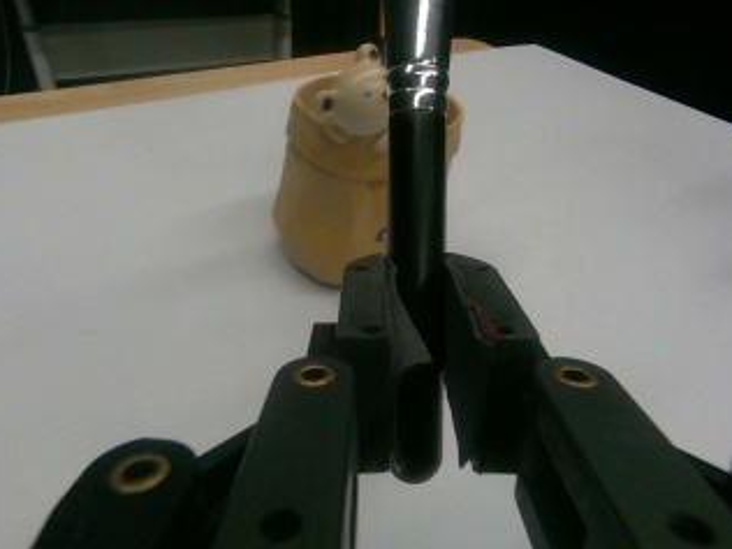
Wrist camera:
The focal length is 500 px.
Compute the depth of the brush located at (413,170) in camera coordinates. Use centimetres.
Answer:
About 8.7 centimetres.
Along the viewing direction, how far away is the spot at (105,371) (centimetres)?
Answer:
About 19.1 centimetres.
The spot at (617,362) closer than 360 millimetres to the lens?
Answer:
Yes.
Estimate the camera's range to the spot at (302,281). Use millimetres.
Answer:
About 242 millimetres.
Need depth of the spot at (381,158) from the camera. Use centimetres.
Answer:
About 19.8 centimetres.
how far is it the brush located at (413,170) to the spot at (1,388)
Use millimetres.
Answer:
About 179 millimetres.
